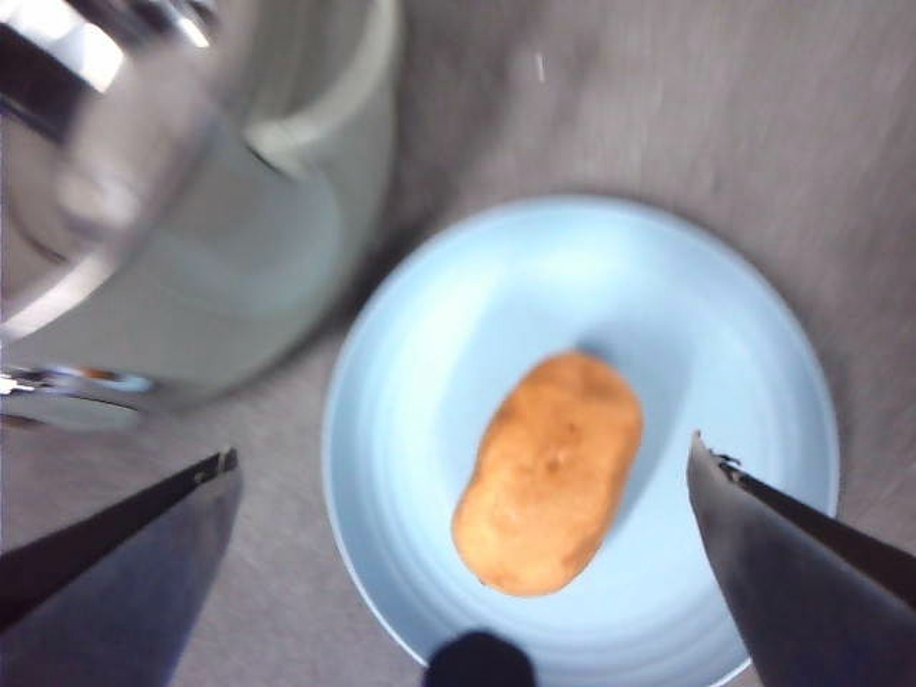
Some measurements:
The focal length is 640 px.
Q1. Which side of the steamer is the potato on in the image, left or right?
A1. right

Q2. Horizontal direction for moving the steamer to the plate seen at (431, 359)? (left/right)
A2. right

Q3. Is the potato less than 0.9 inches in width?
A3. No

